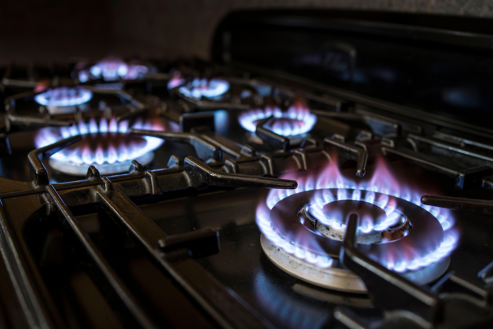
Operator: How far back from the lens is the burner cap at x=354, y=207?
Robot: 46.4 centimeters
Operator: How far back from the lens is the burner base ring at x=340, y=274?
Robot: 41.7 centimeters
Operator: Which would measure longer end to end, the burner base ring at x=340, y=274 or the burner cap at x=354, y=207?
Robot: The burner base ring
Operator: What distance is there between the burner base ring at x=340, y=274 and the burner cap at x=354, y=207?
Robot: 6.5 centimeters
